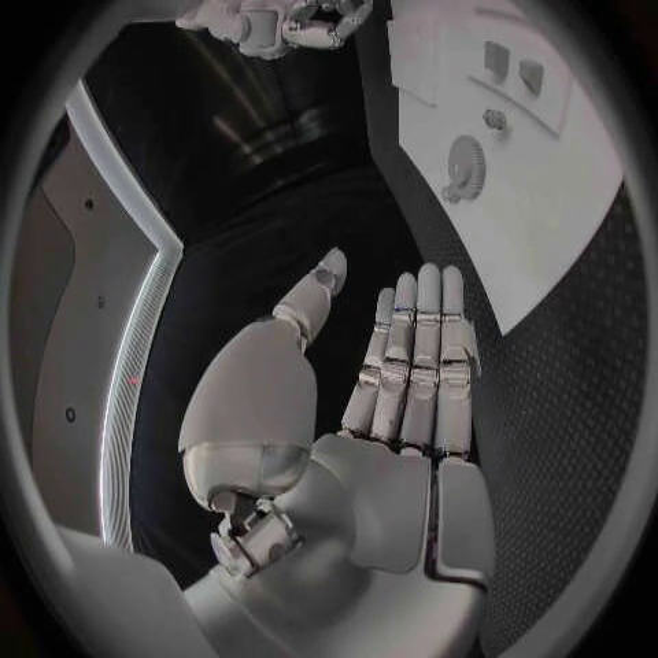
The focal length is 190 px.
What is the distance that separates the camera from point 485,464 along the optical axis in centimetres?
19.7

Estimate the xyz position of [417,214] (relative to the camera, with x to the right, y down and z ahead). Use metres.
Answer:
(0.171, -0.185, 0.328)

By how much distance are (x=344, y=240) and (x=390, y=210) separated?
29.6 centimetres

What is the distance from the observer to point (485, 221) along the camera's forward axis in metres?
0.147

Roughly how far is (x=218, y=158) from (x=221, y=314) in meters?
0.707

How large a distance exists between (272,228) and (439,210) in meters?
1.044

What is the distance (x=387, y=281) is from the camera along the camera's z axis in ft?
2.386

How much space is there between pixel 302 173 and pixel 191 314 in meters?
1.010

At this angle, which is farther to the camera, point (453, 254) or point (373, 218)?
point (373, 218)

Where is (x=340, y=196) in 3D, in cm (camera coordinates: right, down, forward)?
(5.3, -65.7, 105.0)

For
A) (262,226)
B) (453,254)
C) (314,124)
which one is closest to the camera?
(453,254)

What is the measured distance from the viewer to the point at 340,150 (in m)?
0.935

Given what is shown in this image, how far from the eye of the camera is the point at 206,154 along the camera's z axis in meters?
0.703

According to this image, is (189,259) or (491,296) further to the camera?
(189,259)

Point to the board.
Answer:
[547,221]

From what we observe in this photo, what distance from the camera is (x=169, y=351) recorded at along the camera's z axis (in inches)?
37.16

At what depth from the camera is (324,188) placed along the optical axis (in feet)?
3.568

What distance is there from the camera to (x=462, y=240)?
19.9cm
